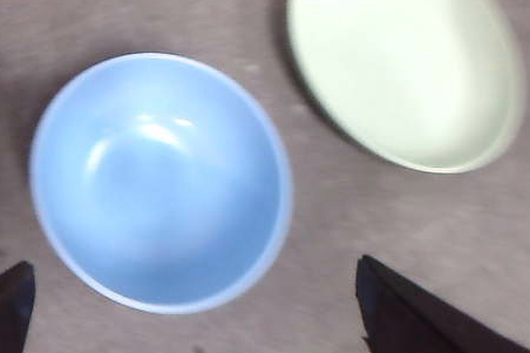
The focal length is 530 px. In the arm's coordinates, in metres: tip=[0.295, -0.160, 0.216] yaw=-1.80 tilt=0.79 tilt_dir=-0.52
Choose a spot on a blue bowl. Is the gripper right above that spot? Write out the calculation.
Blue bowl: at (161, 169)
Where the gripper would land: (102, 328)
Gap right in the picture ≈ 0.028 m
Gap up in the picture ≈ 0.091 m
Picture right, in the arm's axes = (cos(yaw), sin(yaw)) = (cos(-1.80), sin(-1.80)) = (-0.227, -0.974)
Picture up, in the arm's axes = (-sin(yaw), cos(yaw)) = (0.974, -0.227)
Move = gap right × picture right + gap up × picture up = 0.028 × (-0.227, -0.974) + 0.091 × (0.974, -0.227) = (0.082, -0.048) m
New position = tip + move = (0.295, -0.160) + (0.082, -0.048) = (0.377, -0.208) m
Distance to move = √(0.082² + (-0.048)²) = 0.095 m
Lined up (within 0.02 m)? 0.095 ≥ 0.02, so no
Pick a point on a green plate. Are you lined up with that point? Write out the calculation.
Green plate: at (403, 45)
Where the gripper would land: (102, 328)
Gap right in the picture ≈ 0.222 m
Gap up in the picture ≈ 0.216 m
Picture right, in the arm's axes = (cos(yaw), sin(yaw)) = (cos(-1.80), sin(-1.80)) = (-0.227, -0.974)
Picture up, in the arm's axes = (-sin(yaw), cos(yaw)) = (0.974, -0.227)
Move = gap right × picture right + gap up × picture up = 0.222 × (-0.227, -0.974) + 0.216 × (0.974, -0.227) = (0.160, -0.265) m
New position = tip + move = (0.295, -0.160) + (0.160, -0.265) = (0.455, -0.425) m
Distance to move = √(0.160² + (-0.265)²) = 0.310 m
Lined up (within 0.02 m)? 0.310 ≥ 0.02, so no
